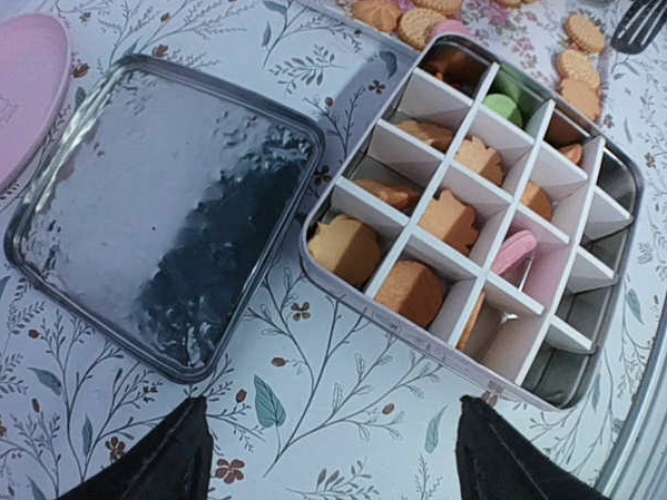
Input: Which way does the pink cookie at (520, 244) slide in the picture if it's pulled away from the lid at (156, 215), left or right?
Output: right
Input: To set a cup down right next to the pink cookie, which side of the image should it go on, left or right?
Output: right
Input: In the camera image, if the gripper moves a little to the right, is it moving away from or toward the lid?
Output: away from
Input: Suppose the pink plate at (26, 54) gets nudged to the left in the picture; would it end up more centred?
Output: no
